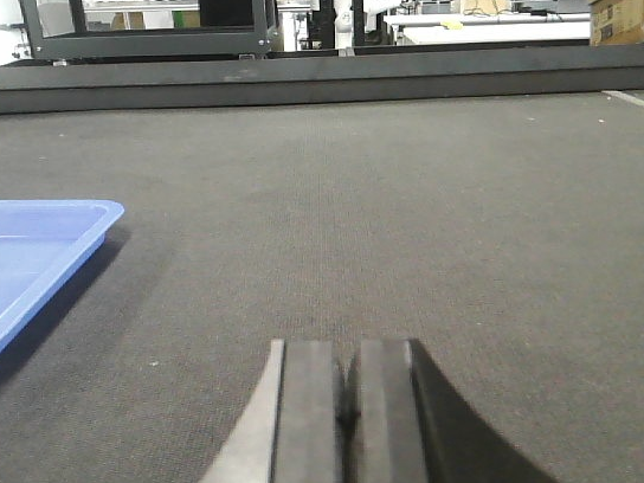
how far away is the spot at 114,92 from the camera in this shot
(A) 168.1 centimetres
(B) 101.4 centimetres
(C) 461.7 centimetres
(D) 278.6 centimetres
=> B
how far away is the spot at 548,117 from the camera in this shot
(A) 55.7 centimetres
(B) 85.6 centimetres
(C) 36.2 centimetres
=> B
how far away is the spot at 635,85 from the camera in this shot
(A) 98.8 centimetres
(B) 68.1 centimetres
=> A
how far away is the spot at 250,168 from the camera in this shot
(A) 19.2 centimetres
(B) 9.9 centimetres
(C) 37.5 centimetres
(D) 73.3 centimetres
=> D
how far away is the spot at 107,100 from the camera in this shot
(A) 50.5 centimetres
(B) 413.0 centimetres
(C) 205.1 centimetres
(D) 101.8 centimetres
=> D
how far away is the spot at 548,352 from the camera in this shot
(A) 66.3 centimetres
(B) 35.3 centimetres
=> B
